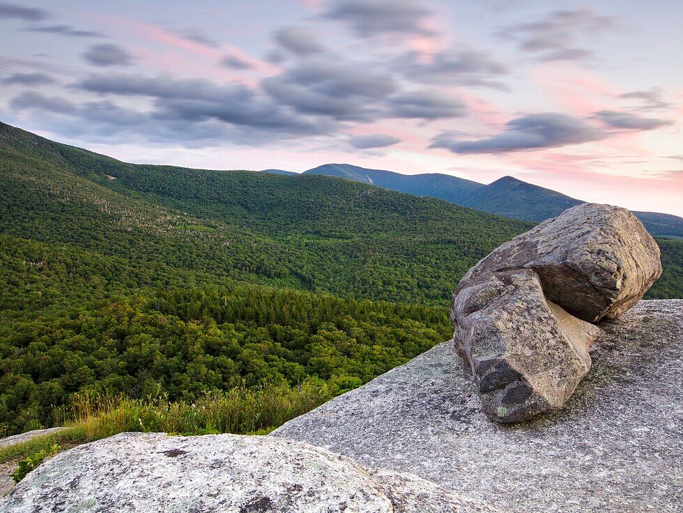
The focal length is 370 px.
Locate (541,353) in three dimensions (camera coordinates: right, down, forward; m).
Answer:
(4.62, 2.24, 8.50)

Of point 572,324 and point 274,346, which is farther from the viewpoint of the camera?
point 274,346

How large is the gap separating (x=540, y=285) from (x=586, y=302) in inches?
61.9

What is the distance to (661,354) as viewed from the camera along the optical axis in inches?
393

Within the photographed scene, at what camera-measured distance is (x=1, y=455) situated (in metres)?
8.79

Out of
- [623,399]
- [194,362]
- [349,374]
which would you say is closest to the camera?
[623,399]

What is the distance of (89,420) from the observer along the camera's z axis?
374 inches

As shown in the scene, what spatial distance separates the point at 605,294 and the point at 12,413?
34882 mm

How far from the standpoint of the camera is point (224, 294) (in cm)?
5836

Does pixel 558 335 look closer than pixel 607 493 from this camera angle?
No

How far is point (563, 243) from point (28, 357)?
39.6 metres

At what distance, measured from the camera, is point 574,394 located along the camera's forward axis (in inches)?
344

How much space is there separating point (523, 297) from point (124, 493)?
891cm

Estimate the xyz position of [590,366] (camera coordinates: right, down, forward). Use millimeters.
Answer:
(6331, 2801, 9329)

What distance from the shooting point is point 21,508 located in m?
3.65

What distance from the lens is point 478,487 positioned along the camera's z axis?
6183mm

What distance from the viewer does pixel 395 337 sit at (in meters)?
38.6

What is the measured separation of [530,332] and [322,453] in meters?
6.07

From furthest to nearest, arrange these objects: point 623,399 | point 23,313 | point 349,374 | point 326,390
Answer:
point 23,313 → point 349,374 → point 326,390 → point 623,399

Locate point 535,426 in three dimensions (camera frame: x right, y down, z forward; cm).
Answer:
(414, 362, 784)

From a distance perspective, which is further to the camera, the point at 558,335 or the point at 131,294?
the point at 131,294

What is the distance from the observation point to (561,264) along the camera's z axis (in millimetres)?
9921

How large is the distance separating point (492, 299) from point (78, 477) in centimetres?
897
